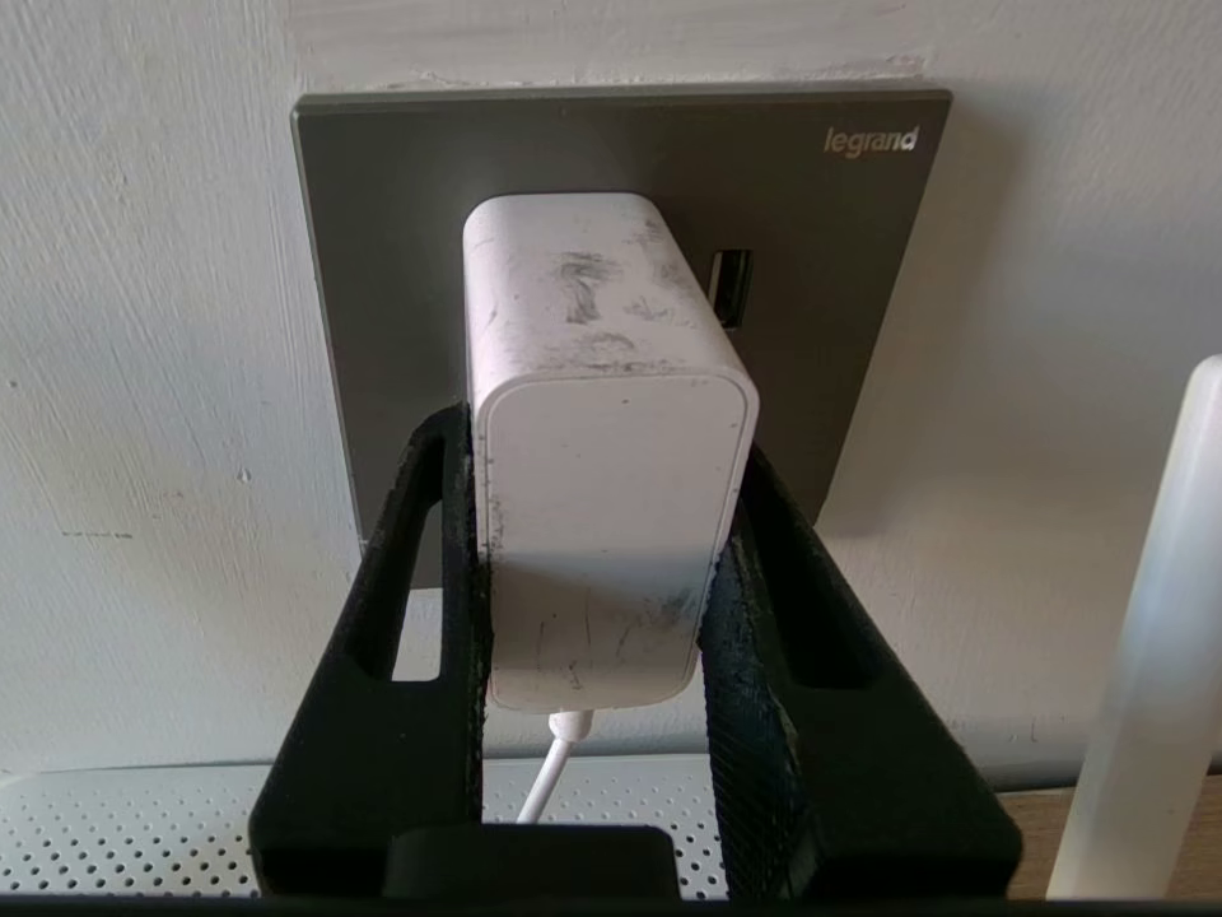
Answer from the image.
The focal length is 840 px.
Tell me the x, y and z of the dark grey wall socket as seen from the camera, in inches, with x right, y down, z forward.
(1.5, -1.6, 4.5)
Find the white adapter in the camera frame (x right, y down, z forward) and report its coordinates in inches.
(0.4, -0.3, 3.3)
